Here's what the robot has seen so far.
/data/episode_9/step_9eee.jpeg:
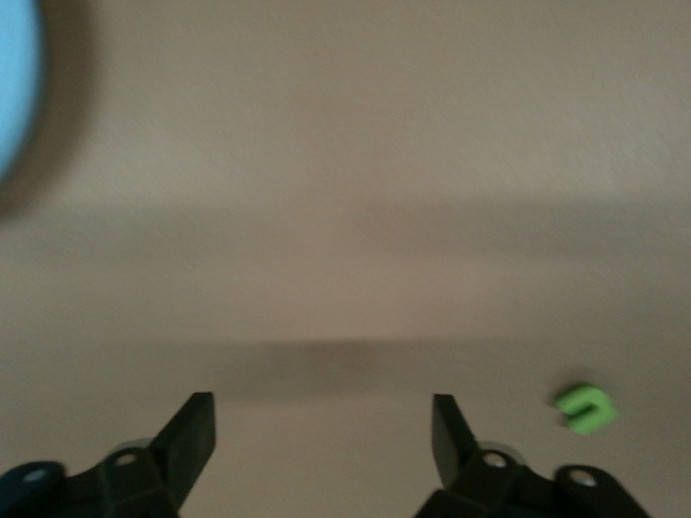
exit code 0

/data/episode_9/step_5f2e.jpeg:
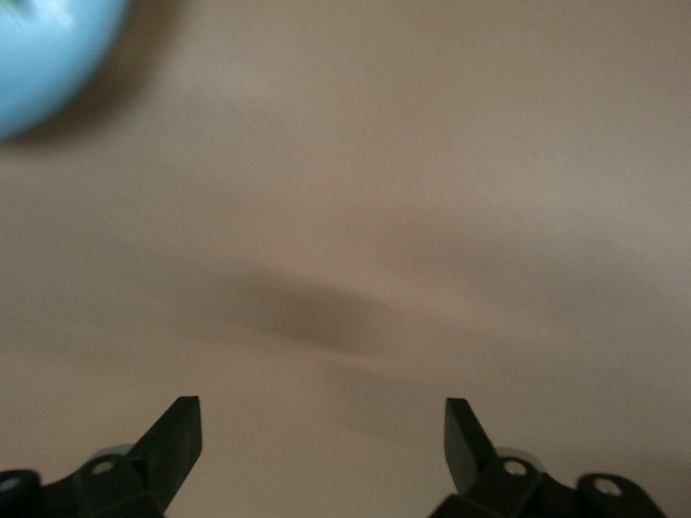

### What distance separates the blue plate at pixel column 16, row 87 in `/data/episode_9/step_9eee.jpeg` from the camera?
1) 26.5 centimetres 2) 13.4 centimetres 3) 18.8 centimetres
3) 18.8 centimetres

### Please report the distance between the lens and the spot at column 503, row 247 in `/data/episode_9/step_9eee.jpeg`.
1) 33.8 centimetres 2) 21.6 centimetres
2) 21.6 centimetres

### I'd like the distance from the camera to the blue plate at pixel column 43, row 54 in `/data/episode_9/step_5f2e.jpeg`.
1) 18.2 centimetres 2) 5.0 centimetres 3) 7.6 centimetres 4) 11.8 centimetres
1) 18.2 centimetres

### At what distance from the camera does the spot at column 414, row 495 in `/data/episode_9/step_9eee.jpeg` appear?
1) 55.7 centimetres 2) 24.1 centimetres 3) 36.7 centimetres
2) 24.1 centimetres

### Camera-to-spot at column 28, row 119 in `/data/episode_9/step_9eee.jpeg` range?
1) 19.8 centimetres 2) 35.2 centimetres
1) 19.8 centimetres

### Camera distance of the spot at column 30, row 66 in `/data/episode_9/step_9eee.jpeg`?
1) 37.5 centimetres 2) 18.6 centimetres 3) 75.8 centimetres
2) 18.6 centimetres

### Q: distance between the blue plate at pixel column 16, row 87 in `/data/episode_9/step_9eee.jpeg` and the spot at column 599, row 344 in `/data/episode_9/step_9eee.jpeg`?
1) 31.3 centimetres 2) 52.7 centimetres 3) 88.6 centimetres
1) 31.3 centimetres

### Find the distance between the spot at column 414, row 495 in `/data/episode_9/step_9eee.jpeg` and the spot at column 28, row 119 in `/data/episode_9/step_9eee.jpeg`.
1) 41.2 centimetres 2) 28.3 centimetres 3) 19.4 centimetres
2) 28.3 centimetres

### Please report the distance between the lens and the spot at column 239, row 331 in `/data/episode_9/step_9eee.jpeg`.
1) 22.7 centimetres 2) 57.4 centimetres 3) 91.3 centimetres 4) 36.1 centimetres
1) 22.7 centimetres

